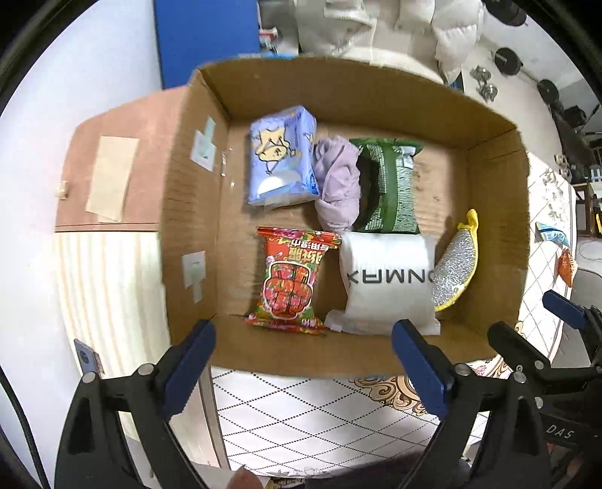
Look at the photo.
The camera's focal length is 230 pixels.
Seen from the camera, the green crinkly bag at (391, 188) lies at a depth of 19.9 cm.
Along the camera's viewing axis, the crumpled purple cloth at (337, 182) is 20.1 cm out.
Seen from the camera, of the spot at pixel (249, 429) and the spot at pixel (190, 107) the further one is the spot at pixel (249, 429).
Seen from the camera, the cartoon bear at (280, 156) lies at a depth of 20.6 cm.
